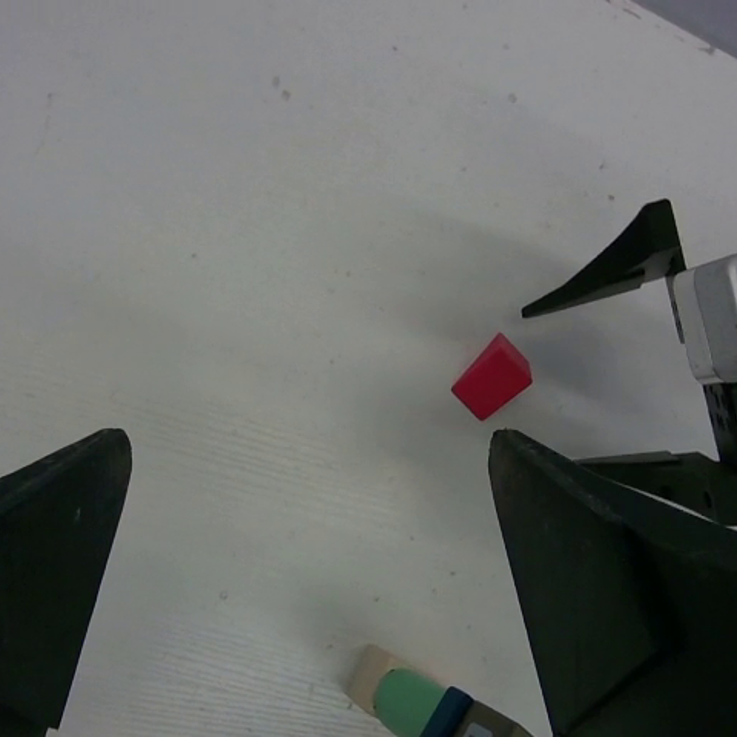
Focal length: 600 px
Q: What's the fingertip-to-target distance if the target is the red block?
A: 9.7in
